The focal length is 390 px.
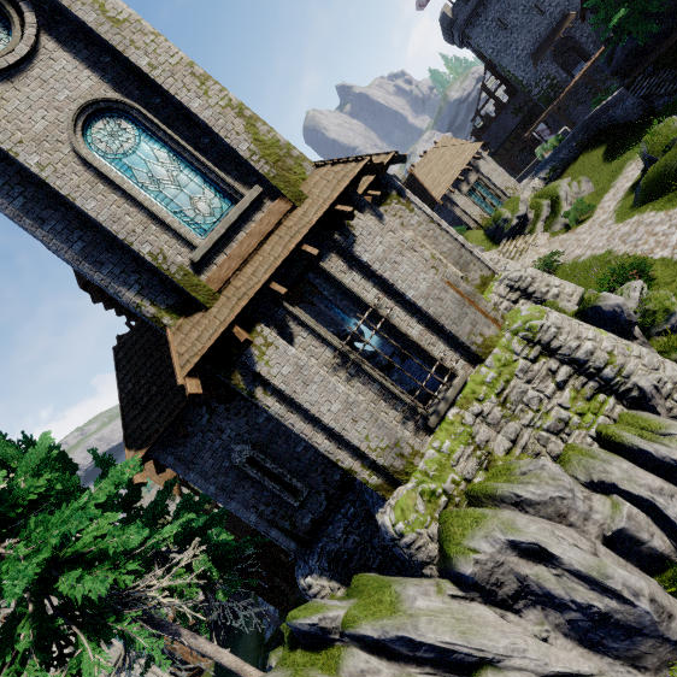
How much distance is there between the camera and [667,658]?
6.69 m

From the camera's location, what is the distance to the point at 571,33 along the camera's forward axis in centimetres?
4534

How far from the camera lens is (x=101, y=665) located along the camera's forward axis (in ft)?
19.8

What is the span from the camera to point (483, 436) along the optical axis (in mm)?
9496

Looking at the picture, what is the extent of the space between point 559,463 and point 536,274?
720 cm

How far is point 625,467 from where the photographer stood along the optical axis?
8.54m

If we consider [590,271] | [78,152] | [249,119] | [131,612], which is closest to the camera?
[131,612]

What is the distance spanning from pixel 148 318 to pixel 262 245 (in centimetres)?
319

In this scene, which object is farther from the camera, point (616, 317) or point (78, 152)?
point (616, 317)

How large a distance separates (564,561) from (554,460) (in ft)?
9.41

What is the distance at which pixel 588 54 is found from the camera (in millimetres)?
46425

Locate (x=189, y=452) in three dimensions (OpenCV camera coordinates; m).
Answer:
(-4.42, 3.41, 11.42)

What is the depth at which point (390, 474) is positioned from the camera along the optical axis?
30.4 feet

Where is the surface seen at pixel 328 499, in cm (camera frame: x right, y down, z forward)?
(-32, 510, 1197)

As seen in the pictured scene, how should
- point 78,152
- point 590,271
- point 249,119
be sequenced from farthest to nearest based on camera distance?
point 590,271 > point 249,119 > point 78,152

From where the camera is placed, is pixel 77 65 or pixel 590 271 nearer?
pixel 77 65

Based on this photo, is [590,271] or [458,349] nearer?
[458,349]

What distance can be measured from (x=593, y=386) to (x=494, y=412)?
2.73 metres

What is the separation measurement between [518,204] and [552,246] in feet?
15.7

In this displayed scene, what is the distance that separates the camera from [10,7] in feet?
30.8

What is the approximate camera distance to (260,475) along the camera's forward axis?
1156cm

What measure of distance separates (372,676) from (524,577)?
3614 millimetres

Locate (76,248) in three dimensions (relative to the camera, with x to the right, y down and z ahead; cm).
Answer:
(-597, -202, 903)
